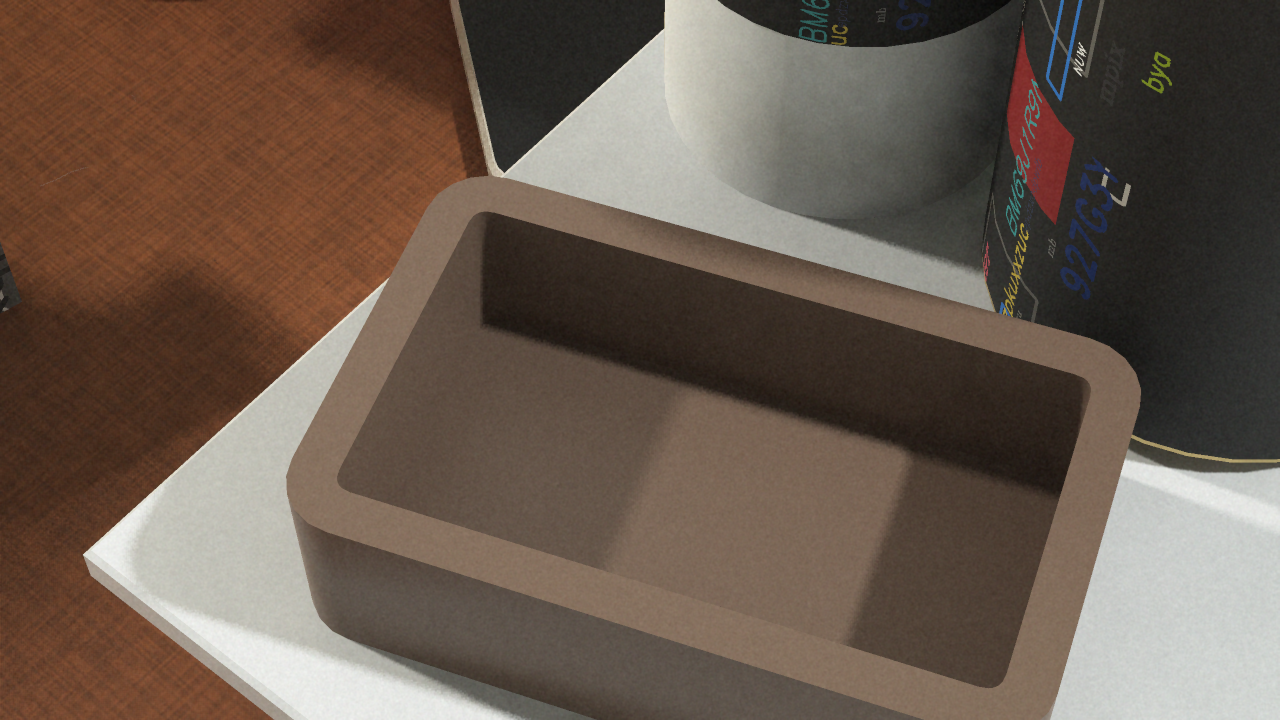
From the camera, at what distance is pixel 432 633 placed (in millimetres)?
319

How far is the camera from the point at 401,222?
2.000ft

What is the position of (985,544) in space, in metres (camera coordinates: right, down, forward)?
(0.050, 0.027, 0.335)

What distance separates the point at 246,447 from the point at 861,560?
0.309 feet

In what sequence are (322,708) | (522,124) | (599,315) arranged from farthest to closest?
1. (522,124)
2. (599,315)
3. (322,708)

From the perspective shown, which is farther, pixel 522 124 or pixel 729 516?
pixel 522 124

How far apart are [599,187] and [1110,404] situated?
10.0cm

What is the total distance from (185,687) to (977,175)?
242 millimetres

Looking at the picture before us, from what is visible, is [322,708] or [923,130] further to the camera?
[923,130]

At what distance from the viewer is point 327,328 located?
0.589 meters

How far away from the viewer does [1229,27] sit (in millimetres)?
277

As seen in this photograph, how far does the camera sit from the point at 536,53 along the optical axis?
632mm

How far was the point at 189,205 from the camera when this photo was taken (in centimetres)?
61.4

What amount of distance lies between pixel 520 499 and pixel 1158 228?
0.327ft

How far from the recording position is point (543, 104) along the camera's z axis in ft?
2.039

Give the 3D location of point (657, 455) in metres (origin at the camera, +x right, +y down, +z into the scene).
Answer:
(0.003, 0.014, 0.345)

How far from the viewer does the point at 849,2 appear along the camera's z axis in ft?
1.101

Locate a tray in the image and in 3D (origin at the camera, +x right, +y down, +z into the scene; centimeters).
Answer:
(704,475), at (1.0, 1.7, 34.3)
